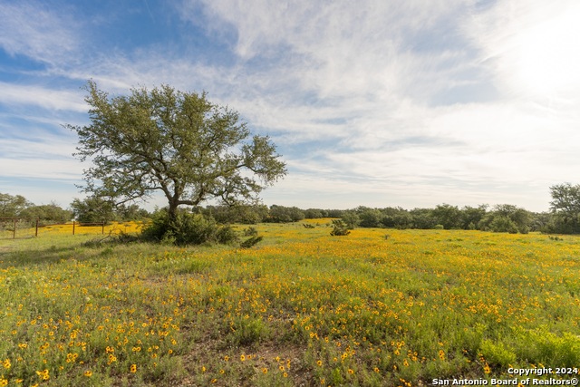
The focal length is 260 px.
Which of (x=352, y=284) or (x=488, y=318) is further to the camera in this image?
(x=352, y=284)

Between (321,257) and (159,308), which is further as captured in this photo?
(321,257)

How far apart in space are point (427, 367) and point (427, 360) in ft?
0.75

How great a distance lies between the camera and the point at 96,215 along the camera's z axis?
17.5 meters

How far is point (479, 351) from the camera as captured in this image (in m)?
5.04

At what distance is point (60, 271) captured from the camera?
1053cm

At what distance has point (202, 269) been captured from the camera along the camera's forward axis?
37.9 feet

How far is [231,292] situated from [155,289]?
2.63 metres

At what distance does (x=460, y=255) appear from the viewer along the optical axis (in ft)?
52.9

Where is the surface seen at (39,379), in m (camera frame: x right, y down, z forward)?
(-4.17, 3.09, 4.31)

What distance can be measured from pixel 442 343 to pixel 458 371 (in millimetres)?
713

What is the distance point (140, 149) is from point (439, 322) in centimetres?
1928

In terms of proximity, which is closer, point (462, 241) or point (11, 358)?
point (11, 358)

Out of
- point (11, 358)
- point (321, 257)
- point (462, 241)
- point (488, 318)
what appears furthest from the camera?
point (462, 241)

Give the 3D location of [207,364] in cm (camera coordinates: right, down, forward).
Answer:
(-157, 324, 489)

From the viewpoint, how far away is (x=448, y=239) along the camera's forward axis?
25359 millimetres

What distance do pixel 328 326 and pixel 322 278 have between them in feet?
11.4

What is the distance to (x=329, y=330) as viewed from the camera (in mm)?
6016

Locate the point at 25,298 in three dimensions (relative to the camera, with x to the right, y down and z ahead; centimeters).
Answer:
(-747, 297, 732)

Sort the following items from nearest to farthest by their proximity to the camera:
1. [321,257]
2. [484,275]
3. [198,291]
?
[198,291] < [484,275] < [321,257]

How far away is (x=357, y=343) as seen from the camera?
5.53 metres

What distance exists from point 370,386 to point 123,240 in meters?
20.2

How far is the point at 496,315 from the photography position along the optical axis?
6.55m
